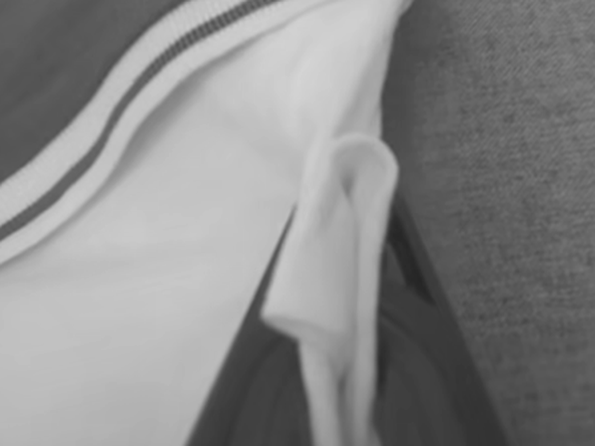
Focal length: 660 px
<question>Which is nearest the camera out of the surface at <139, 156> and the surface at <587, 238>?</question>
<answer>surface at <587, 238></answer>
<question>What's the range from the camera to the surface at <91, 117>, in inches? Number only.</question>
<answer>5.0</answer>
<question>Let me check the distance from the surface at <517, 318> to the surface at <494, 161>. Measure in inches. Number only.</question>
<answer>1.1</answer>
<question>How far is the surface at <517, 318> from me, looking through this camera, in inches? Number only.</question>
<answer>4.2</answer>
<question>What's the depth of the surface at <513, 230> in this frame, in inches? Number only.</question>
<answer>4.4</answer>
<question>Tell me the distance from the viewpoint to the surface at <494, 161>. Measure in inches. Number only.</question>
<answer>4.6</answer>
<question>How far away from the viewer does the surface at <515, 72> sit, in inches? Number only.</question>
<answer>4.8</answer>
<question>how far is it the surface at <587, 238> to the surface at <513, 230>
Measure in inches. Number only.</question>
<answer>0.5</answer>
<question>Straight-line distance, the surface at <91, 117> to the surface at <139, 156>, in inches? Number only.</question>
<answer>0.4</answer>
